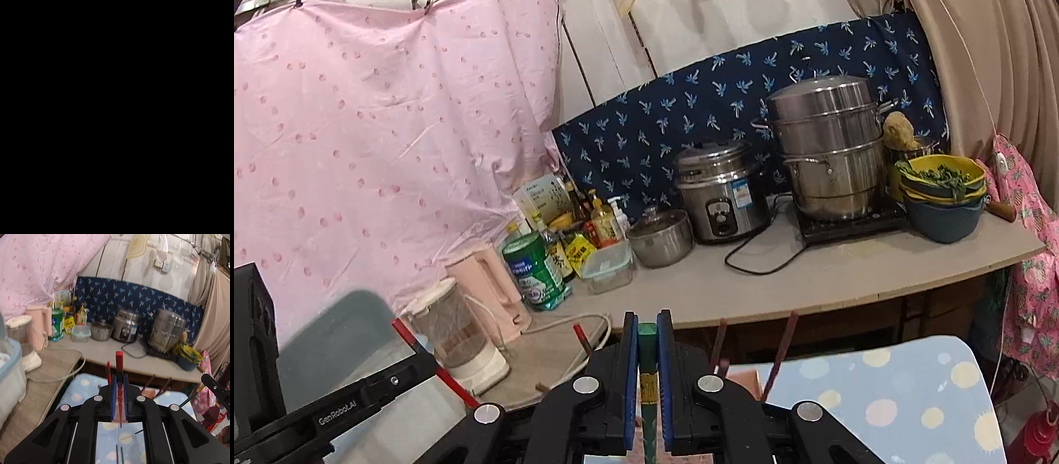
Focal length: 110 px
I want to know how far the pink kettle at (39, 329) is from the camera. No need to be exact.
19 inches

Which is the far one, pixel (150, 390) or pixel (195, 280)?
Pixel (195, 280)

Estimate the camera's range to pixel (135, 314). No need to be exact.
32 inches

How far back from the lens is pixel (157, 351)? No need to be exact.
33 inches

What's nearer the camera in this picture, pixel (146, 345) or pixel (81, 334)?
Pixel (81, 334)

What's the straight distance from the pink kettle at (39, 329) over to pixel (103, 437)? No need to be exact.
23 inches

